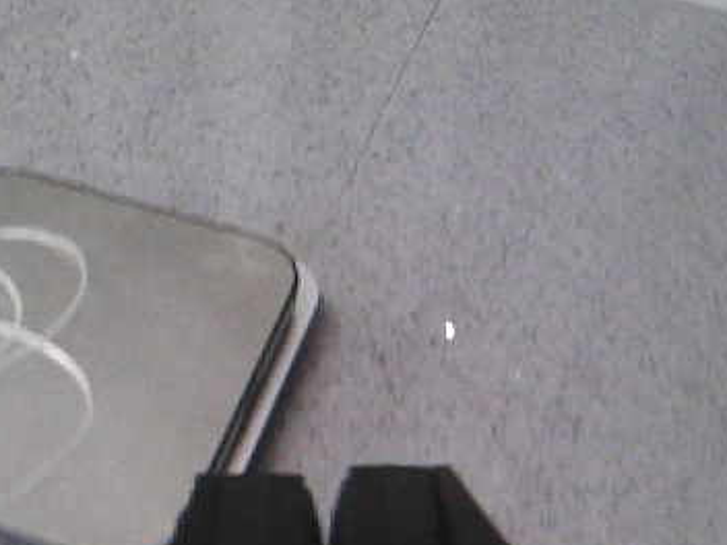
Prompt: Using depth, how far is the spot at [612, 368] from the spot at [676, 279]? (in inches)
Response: 2.5 inches

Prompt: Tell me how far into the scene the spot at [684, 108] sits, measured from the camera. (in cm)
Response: 53.7 centimetres

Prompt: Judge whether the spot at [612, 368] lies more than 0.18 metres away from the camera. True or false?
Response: true

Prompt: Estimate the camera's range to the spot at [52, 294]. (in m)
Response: 0.347 metres

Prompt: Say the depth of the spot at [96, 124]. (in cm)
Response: 46.8 centimetres

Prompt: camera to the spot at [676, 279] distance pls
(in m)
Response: 0.448 metres

